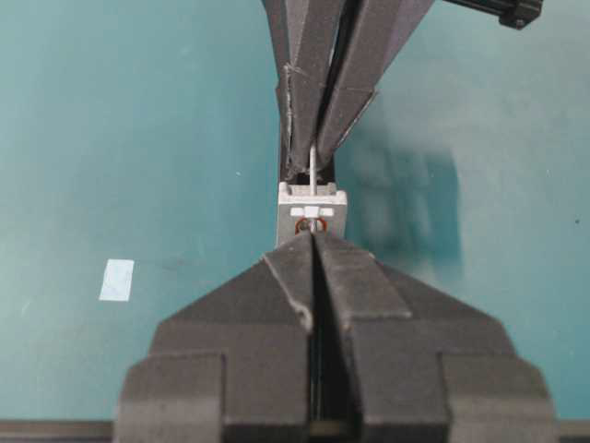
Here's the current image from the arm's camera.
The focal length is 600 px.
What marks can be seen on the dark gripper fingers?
Pale scuffs and scratches

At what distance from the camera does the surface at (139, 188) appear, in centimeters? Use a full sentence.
The camera depth at the surface at (139, 188) is 24.6 centimeters.

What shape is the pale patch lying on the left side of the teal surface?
Roughly rectangular

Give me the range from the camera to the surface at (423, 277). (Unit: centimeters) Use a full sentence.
In this image, the depth of the surface at (423, 277) is roughly 22.4 centimeters.

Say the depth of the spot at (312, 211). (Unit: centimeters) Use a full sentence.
The camera depth at the spot at (312, 211) is 17.7 centimeters.

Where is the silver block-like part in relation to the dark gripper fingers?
It is between the upper and lower dark gripper fingers.

